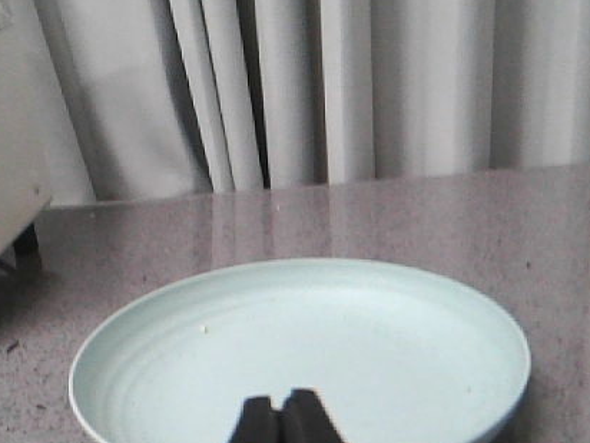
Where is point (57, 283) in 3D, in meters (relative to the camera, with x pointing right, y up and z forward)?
(-0.161, -0.042, 0.475)

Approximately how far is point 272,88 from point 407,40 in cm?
13.5

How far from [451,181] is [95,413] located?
445 mm

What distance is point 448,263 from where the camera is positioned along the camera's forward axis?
46.4 cm

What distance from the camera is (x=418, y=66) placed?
0.676 metres

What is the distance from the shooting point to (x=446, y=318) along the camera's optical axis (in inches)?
13.96

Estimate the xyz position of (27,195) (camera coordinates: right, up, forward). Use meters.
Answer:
(-0.190, 0.018, 0.499)

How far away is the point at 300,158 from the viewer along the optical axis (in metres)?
0.686

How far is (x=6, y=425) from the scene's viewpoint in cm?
31.3

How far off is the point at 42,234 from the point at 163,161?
0.155m

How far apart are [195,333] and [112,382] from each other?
0.061 metres

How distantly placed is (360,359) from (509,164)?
1.442 ft

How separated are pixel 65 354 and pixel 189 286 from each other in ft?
0.249

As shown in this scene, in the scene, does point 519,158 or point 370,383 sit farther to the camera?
point 519,158

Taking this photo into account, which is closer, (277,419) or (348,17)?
(277,419)

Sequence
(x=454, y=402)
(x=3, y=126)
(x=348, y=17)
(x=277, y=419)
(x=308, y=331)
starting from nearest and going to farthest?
(x=277, y=419), (x=454, y=402), (x=308, y=331), (x=3, y=126), (x=348, y=17)

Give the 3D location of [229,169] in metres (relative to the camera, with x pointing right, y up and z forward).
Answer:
(-0.063, 0.050, 0.679)

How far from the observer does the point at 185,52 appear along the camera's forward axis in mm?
640

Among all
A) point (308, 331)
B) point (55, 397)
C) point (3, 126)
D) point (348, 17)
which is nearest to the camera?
point (55, 397)

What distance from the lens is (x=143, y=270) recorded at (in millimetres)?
489

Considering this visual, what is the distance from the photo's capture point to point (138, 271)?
1.597ft

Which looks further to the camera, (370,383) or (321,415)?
(370,383)

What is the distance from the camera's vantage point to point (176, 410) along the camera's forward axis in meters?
0.310
